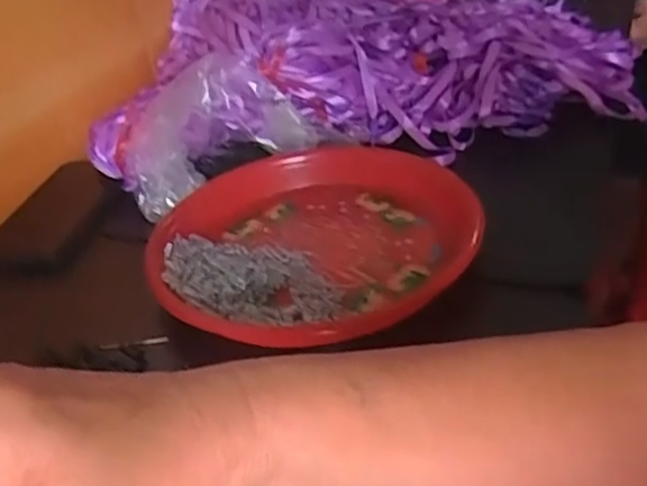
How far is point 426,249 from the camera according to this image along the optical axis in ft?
1.722

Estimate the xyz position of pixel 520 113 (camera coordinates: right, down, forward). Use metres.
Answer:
(0.179, -0.118, 0.667)

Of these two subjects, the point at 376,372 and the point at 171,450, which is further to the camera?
the point at 376,372

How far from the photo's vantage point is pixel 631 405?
0.957ft

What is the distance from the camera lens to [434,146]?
67.4 cm

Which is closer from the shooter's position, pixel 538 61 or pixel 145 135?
pixel 145 135

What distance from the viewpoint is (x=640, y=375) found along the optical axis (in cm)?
30.1

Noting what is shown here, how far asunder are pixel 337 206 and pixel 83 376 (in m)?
0.380

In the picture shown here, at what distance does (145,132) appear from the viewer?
0.615 meters

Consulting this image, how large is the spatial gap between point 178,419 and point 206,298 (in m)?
0.254

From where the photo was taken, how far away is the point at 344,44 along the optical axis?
674 mm

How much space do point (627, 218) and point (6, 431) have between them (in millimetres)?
1185

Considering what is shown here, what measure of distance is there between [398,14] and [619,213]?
0.646m

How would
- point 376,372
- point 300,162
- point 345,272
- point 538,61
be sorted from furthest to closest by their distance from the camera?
point 538,61, point 300,162, point 345,272, point 376,372

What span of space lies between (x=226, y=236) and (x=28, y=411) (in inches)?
15.09

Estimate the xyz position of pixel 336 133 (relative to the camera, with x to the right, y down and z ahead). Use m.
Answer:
(0.012, -0.101, 0.671)

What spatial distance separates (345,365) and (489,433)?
6.0 cm

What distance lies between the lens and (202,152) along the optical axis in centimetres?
67.6

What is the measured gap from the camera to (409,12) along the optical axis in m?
0.739

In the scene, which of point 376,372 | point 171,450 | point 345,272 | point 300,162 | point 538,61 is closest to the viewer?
point 171,450

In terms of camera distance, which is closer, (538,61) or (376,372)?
(376,372)

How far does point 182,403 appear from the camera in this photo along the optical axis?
9.27 inches

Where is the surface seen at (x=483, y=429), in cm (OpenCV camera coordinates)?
(6.0, 7.0, 27.6)
